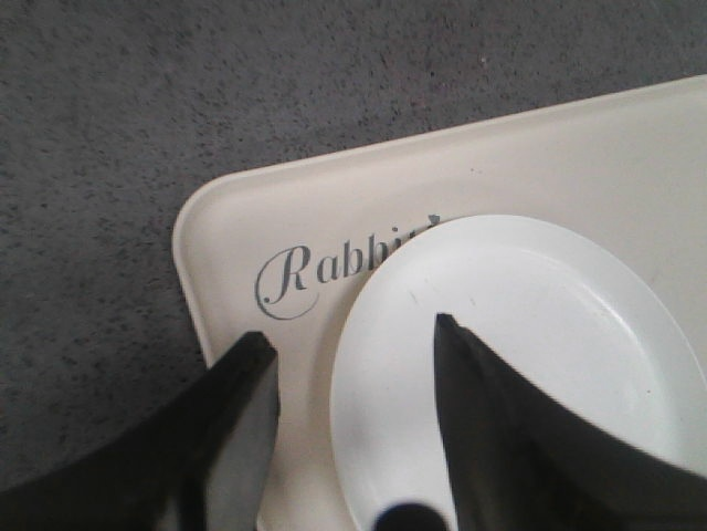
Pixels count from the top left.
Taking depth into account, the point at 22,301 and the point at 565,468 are 0.215 m apart.
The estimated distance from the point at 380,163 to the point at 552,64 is 0.144 m.
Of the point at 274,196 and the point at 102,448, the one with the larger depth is the point at 274,196.
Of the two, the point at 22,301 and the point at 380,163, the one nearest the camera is the point at 22,301.
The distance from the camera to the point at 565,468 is 0.067 m.
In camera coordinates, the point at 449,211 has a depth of 0.278 m.
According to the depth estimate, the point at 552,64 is 0.337 m from the camera.
